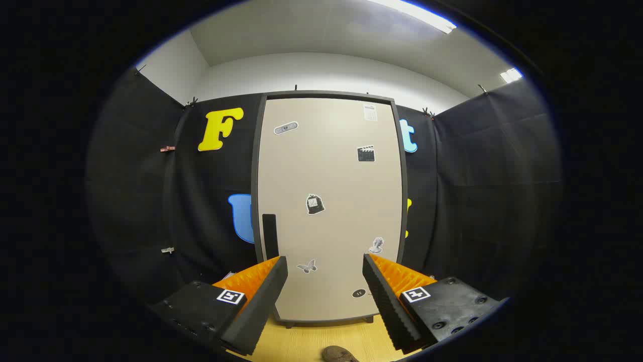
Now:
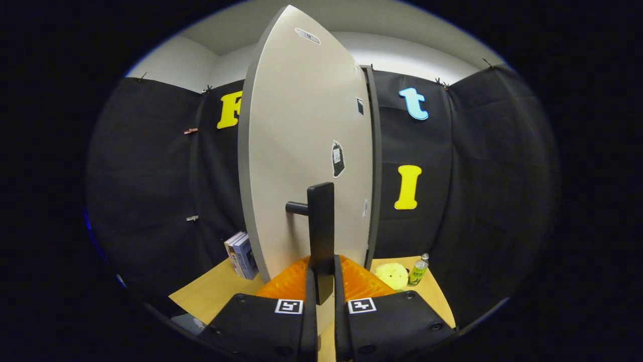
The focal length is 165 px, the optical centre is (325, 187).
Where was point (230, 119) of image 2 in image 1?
[213, 141]
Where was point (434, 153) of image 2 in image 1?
[421, 184]
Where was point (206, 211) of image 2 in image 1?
[182, 244]
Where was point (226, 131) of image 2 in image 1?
[207, 155]
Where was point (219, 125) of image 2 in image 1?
[200, 147]
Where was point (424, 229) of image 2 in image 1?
[413, 255]
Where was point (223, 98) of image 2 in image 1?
[208, 115]
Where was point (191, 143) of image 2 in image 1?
[167, 163]
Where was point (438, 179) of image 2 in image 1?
[425, 209]
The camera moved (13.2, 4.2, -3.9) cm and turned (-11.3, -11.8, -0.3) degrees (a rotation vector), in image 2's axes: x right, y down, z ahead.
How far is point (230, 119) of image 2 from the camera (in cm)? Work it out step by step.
Same point in image 1: (213, 141)
Lens distortion: too large to triangulate
Estimated depth ≈ 81.3 cm
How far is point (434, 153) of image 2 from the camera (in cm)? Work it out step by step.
Same point in image 1: (421, 184)
Lens distortion: too large to triangulate
Estimated depth ≈ 77.4 cm
